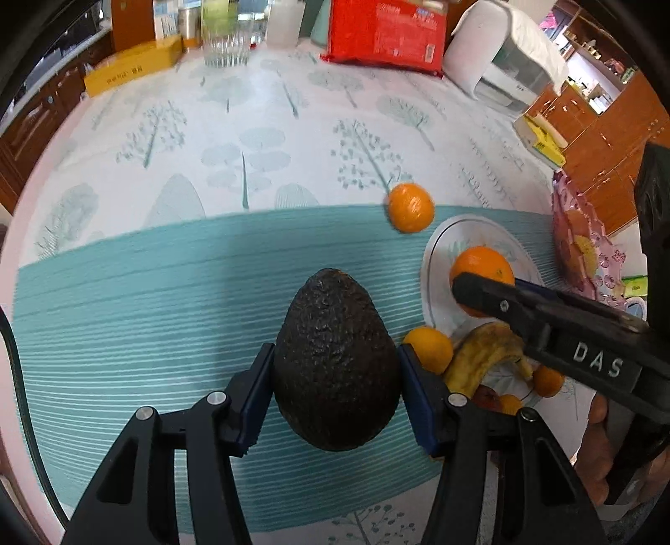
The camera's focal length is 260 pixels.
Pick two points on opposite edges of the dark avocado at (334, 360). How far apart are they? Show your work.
Real size: about 5.2 cm
Endpoints: (274, 393), (388, 332)
Apparent size = sqrt((388 - 274)^2 + (393 - 332)^2) = 129 px
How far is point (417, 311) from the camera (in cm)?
19.0
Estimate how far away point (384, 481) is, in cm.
13.9
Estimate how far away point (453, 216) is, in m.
0.24
